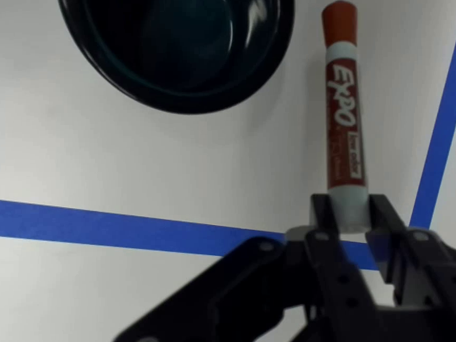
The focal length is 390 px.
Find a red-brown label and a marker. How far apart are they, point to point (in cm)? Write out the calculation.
Red-brown label: pixel (343, 113), depth ≈ 18.3 cm
Marker: pixel (348, 183), depth ≈ 16.8 cm
Offset across the image ≈ 3.3 cm
Depth offset = 18.3 − 16.8 = 1.5 cm
Straight-line distance = √(offset across the image² + depth offset²) = √(3.3² + 1.5²) = 3.6 cm
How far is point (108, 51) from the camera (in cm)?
16.7
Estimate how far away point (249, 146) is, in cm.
28.4
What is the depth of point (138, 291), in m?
0.28
